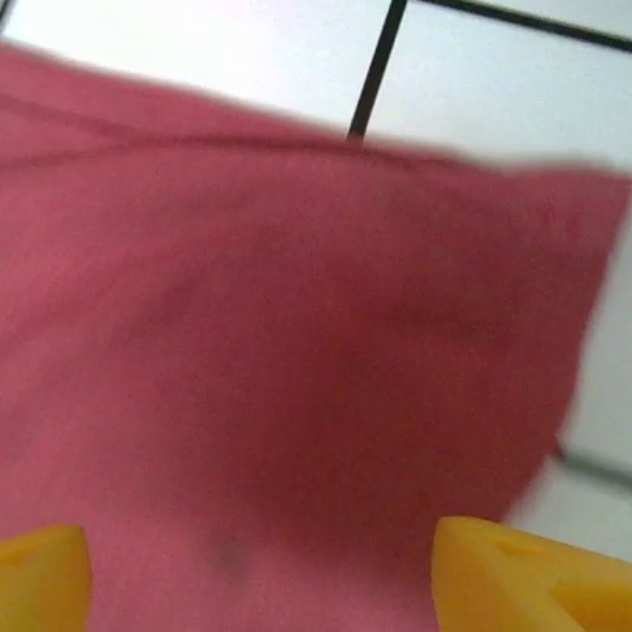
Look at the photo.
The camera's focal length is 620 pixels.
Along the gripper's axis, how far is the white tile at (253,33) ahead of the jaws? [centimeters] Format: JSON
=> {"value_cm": 10.3}
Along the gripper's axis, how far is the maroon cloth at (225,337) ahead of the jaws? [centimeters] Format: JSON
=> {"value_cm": 5.9}
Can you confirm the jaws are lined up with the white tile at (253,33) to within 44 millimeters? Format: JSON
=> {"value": false}
